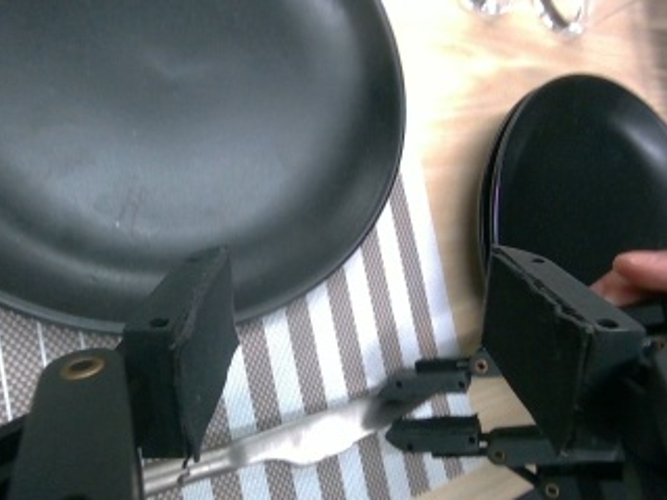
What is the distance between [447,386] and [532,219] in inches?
4.81

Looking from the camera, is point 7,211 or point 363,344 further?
point 363,344

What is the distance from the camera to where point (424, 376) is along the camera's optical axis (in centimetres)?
20.0

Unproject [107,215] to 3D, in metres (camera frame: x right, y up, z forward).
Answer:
(-0.085, 0.013, 0.165)

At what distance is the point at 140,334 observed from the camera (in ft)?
0.216

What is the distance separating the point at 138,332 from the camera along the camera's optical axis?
0.066 meters

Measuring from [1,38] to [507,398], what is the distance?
0.951ft

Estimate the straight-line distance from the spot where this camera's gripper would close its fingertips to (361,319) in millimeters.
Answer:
111

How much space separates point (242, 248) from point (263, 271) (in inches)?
0.53

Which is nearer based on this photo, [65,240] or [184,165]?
[65,240]

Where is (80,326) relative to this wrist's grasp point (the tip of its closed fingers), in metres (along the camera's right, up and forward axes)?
(-0.086, -0.017, 0.027)

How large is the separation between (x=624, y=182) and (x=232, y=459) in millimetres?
299

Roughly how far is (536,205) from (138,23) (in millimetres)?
227

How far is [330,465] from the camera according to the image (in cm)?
20.4

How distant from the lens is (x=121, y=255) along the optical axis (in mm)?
164

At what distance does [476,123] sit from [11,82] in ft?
0.771

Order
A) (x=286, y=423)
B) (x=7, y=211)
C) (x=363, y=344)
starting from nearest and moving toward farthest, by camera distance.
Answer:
(x=7, y=211) < (x=286, y=423) < (x=363, y=344)

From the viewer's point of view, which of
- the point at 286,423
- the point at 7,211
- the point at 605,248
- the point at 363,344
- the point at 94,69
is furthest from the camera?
the point at 605,248

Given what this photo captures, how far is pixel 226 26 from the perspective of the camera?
198 millimetres

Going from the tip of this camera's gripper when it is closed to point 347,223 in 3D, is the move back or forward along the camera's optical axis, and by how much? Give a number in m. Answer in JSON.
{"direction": "forward", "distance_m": 0.083}

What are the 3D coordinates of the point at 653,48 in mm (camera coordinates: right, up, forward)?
(268, 169, 388)

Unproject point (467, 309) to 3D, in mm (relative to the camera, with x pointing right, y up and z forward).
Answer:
(74, -33, 254)

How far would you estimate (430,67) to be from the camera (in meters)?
0.264

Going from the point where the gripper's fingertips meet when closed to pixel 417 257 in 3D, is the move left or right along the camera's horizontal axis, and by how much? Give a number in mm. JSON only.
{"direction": "right", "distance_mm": 40}

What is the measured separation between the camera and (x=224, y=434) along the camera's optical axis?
0.605 ft

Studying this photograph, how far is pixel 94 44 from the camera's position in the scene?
0.171 m

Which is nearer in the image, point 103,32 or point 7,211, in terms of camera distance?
point 7,211
